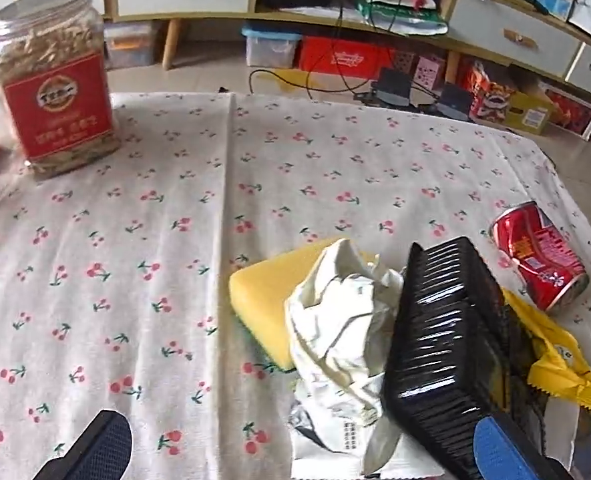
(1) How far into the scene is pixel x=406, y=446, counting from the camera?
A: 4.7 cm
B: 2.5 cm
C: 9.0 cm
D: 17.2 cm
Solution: D: 17.2 cm
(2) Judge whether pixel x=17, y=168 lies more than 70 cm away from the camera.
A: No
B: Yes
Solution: A: No
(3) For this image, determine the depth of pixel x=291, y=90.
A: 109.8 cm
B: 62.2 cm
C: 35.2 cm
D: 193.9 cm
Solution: A: 109.8 cm
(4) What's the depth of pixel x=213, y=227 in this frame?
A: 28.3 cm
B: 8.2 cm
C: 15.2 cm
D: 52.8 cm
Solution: A: 28.3 cm
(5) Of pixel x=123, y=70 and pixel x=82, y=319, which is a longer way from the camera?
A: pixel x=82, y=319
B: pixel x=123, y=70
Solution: B: pixel x=123, y=70
